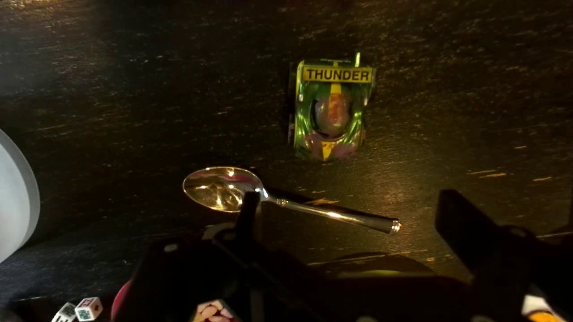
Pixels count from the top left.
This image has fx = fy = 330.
Q: closer one? the point at (x=407, y=112) / the point at (x=289, y=301)
A: I'd say the point at (x=289, y=301).
Q: I want the one farther from the camera, the point at (x=549, y=300) or the point at (x=239, y=165).
A: The more distant is the point at (x=239, y=165).
Q: Please estimate how far the point at (x=99, y=184) lies from the point at (x=407, y=112).
A: Close to 276 mm.
Q: How much distance separates the camera from the point at (x=99, y=184)?
A: Close to 295 mm.
Q: what depth is the point at (x=529, y=18) at
A: Roughly 248 mm.
Q: Depth to the point at (x=166, y=136), please.
A: 280 mm, roughly.
